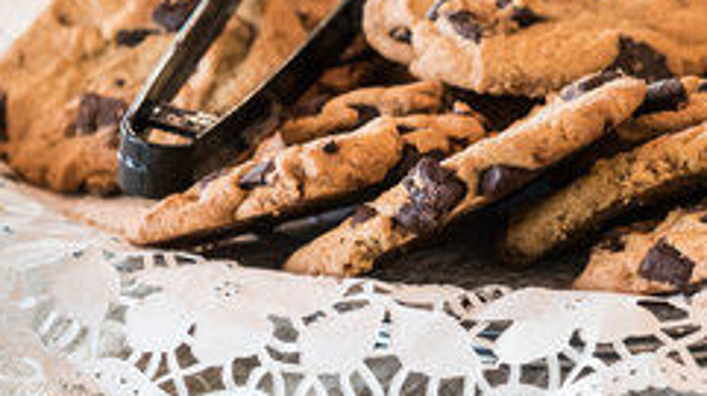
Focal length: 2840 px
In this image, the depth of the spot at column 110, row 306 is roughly 61.5 cm.
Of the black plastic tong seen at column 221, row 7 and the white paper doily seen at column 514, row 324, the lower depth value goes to the white paper doily.
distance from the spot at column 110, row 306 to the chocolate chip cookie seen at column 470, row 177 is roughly 8.7 cm
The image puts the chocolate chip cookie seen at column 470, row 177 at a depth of 59.3 cm.
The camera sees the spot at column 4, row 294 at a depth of 61.7 cm.
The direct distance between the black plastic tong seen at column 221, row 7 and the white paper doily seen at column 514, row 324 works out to 13.5 cm.
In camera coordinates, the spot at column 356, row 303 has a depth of 59.9 cm.
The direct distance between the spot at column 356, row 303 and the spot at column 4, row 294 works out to 8.0 cm.
